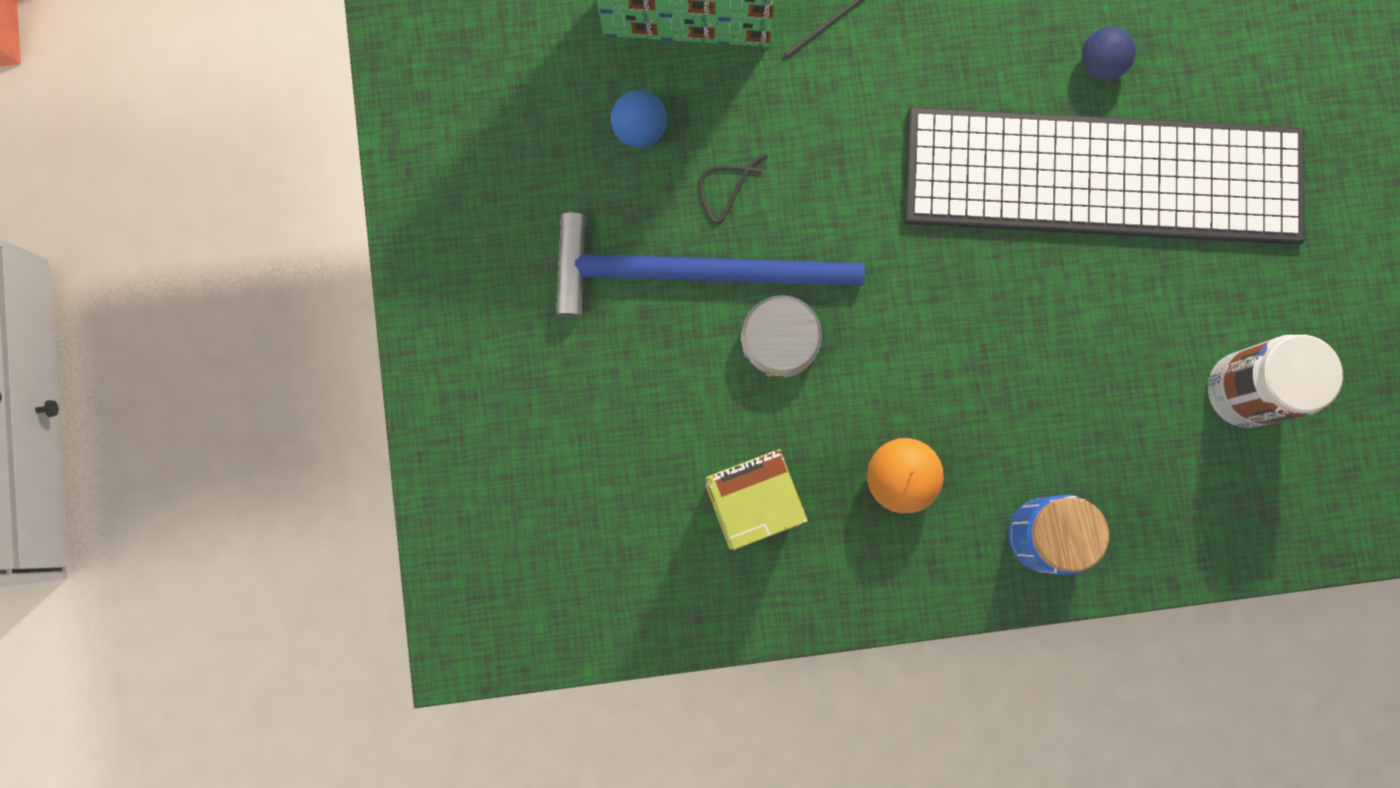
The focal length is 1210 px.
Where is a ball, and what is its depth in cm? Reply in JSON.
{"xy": [1108, 53], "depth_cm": 129.6}
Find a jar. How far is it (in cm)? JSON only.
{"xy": [1058, 534], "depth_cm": 118.7}
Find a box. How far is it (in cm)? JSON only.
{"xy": [755, 500], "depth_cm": 109.1}
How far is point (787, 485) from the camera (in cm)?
109.3
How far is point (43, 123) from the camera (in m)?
2.007
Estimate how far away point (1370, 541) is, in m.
1.285
